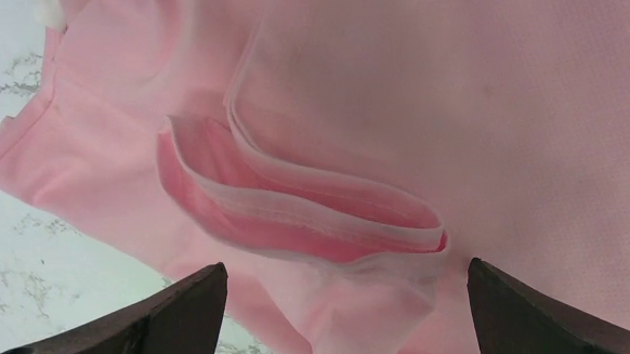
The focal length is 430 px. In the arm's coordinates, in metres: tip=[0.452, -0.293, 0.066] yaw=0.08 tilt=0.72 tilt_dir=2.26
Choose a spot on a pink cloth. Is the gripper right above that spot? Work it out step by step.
Pink cloth: pixel (355, 125)
Where the gripper would land: (355, 262)
Error right in the picture ≈ -0.010 m
Error up in the picture ≈ 0.048 m
Picture right, in the arm's axes = (cos(yaw), sin(yaw)) = (cos(0.08), sin(0.08)) = (0.997, 0.080)
Picture up, in the arm's axes = (-sin(yaw), cos(yaw)) = (-0.080, 0.997)
Move = error right · picture right + error up · picture up = -0.010 · (0.997, 0.080) + 0.048 · (-0.080, 0.997) = (-0.014, 0.047) m
New position = tip + move = (0.452, -0.293) + (-0.014, 0.047) = (0.438, -0.246) m
Distance to move = √((-0.014)² + 0.047²) = 0.049 m
Lined up (within 0.02 m)? 0.049 ≥ 0.02, so no
